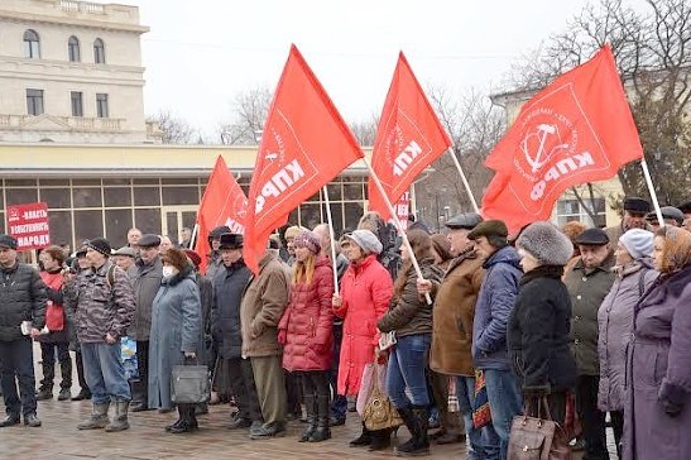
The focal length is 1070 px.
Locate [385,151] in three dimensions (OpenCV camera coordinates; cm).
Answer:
(40, -79, 1073)

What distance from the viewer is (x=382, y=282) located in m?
9.39

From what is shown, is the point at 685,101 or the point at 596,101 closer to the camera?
the point at 596,101

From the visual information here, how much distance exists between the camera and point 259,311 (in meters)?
10.3

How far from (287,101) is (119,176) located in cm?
2724

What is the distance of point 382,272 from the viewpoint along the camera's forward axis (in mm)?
9449

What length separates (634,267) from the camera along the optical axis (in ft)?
24.0

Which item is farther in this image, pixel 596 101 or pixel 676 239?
pixel 596 101

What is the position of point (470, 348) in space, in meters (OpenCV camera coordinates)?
(0.96, 0.90, 8.24)

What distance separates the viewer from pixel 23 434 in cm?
1131

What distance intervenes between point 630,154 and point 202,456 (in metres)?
4.56

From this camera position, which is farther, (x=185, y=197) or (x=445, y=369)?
(x=185, y=197)

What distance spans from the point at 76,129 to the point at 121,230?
3802cm

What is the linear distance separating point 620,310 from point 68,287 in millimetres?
7437

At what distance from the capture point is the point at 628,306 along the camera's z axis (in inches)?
285

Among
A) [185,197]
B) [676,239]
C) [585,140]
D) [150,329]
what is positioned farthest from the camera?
[185,197]

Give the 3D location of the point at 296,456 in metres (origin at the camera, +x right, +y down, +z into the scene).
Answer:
(-0.42, 1.96, 9.27)

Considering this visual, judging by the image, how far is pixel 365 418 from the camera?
922cm

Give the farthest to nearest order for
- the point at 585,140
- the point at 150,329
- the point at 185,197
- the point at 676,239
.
the point at 185,197
the point at 150,329
the point at 585,140
the point at 676,239

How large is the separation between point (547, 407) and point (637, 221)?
290cm

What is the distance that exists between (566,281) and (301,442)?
3105 millimetres

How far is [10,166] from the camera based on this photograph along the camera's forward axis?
3330cm

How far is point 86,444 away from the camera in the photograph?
10.5m
